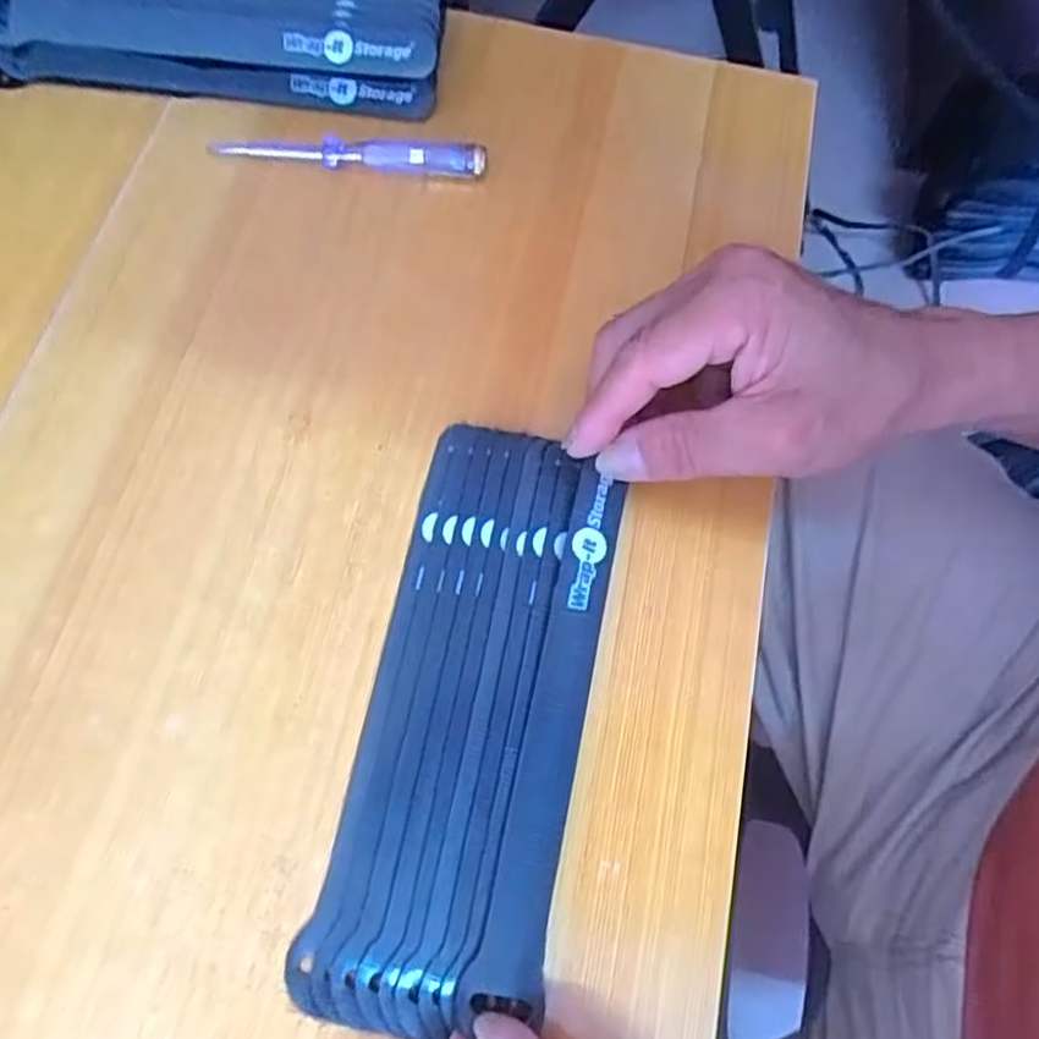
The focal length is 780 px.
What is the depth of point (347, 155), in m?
0.34
